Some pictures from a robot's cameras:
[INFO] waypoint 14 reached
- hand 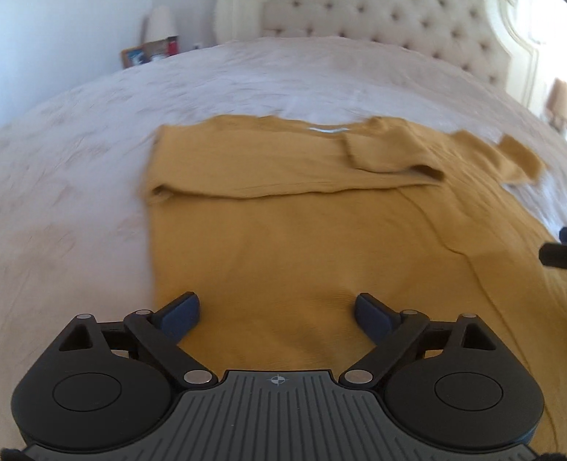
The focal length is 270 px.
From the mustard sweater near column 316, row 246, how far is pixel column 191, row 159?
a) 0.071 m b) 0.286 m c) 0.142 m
c)
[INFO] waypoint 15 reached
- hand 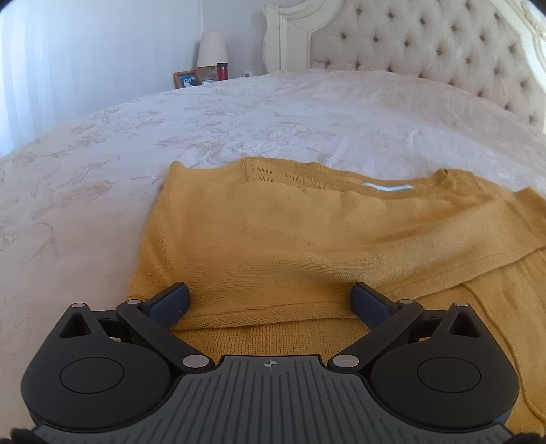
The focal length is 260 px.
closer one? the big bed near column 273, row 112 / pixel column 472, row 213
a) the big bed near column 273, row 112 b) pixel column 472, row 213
b)
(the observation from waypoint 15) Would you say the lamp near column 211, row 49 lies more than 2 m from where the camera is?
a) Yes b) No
b)
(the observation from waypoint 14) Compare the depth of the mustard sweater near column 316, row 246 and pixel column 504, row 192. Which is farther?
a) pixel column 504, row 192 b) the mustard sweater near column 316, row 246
a)
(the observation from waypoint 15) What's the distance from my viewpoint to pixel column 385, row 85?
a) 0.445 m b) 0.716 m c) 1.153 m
b)
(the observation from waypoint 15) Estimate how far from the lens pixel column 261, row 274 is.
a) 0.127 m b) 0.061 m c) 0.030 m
a)
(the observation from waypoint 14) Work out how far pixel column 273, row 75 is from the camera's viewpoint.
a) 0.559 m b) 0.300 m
a)
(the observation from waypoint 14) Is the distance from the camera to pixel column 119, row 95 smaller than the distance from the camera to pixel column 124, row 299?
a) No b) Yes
a)
